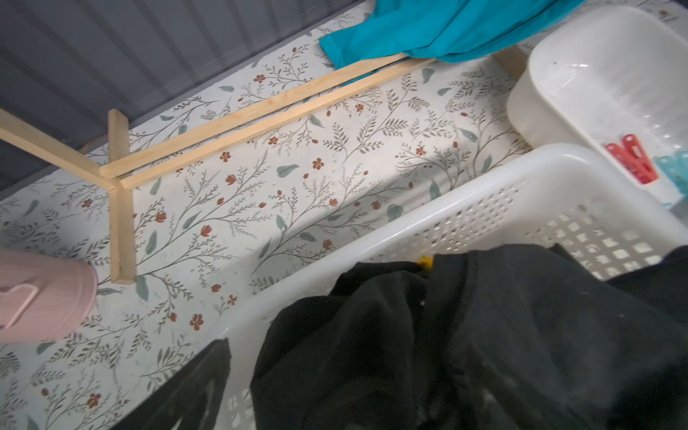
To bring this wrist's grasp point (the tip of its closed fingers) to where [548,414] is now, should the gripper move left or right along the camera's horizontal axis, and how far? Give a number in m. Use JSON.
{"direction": "right", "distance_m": 0.051}

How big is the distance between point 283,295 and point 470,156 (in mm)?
285

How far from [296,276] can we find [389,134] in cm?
24.1

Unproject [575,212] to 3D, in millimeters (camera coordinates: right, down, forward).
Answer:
(202, -2, 210)

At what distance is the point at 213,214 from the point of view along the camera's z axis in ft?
1.069

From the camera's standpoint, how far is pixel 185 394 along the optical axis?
71mm

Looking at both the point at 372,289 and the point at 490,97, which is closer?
the point at 372,289

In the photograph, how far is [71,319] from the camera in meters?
0.281

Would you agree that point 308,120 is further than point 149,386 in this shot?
Yes

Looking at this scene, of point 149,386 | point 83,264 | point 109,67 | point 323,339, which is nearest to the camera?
point 323,339

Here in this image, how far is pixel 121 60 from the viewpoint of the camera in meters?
0.360

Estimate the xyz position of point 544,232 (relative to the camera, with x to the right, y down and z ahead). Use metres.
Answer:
(0.200, 0.017, 0.241)

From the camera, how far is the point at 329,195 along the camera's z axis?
32.0 cm

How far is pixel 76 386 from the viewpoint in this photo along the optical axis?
0.269 meters

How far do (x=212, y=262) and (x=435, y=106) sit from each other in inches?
14.37

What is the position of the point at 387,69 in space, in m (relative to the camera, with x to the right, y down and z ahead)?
(0.064, -0.201, 0.358)

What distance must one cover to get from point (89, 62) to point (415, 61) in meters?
0.472

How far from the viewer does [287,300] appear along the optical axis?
0.182 metres

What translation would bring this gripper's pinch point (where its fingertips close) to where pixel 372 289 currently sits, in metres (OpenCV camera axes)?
(0.016, -0.009, 0.046)

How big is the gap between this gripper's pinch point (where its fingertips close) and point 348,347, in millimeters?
31

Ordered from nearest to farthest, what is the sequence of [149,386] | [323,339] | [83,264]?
[323,339] → [149,386] → [83,264]

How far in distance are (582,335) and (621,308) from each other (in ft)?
0.071

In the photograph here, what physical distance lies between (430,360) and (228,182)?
32.0 centimetres

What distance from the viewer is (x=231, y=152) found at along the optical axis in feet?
1.175

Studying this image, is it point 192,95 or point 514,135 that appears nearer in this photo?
point 514,135

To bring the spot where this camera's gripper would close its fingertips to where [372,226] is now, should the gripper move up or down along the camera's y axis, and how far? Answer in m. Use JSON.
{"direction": "up", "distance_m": 0.037}

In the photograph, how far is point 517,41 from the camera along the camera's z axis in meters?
0.262
